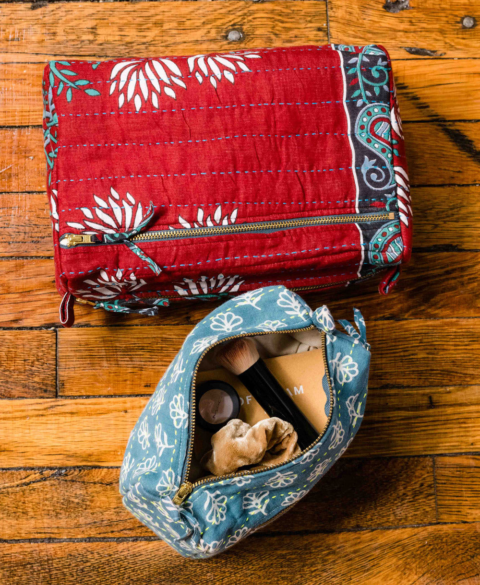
What's the range from the camera to the makeup brush? No need to be exact. -> 57 centimeters.
Please report the distance between the lens and the red kantha toiletry bag. No need to be exact. -> 55 centimeters.
Which is nearest the camera out of the point at (49, 452) and the beige scrunchie? -> The beige scrunchie.
What's the depth to the eyeshadow compact? No need to be exact. -> 57 centimeters.
From this vantage point, how far off is the brass zipper at (234, 228)? No need to be exact. -> 55 centimeters.
The red kantha toiletry bag at (224, 173) to the beige scrunchie at (250, 446), how far? No need to be exact. -> 22 centimeters.
Estimate the camera's range to the point at (59, 40). No need to be exact. -> 66 centimeters.
The point at (61, 36) is further than the point at (343, 397) by how much? No need to be exact. -> 12 centimeters.
